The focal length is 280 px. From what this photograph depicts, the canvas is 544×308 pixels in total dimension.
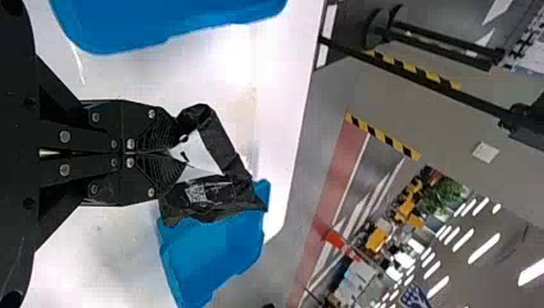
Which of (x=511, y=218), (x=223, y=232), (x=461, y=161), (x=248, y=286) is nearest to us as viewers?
(x=223, y=232)

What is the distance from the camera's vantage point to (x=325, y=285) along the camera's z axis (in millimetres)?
7971

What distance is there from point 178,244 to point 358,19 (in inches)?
81.16

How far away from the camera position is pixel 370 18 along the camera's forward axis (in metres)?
2.160

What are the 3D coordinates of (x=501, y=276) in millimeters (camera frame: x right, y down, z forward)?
(3806, 2061, 4581)

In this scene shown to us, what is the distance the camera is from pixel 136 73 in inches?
13.03

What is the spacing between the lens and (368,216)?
7.404m

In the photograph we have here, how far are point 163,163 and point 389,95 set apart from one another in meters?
2.505

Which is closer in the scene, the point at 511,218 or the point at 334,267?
the point at 511,218

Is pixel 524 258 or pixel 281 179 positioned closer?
pixel 281 179

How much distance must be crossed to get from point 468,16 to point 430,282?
6.220m

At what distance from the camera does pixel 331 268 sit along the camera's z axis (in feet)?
24.367

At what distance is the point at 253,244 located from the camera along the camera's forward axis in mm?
712

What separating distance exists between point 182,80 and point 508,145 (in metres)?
2.329

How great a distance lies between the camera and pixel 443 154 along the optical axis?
7.413 feet

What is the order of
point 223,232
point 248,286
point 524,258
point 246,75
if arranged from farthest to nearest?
1. point 524,258
2. point 248,286
3. point 223,232
4. point 246,75

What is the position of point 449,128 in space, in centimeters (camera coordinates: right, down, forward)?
(137.8, -18.7, 214.3)

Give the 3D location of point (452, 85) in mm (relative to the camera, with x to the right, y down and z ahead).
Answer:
(1327, -499, 2030)

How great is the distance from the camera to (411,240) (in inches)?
363.74

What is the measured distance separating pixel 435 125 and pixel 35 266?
2.484 meters

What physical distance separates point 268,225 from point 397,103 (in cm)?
195.8

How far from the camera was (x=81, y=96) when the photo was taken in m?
0.302

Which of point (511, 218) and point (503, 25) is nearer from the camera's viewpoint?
point (511, 218)
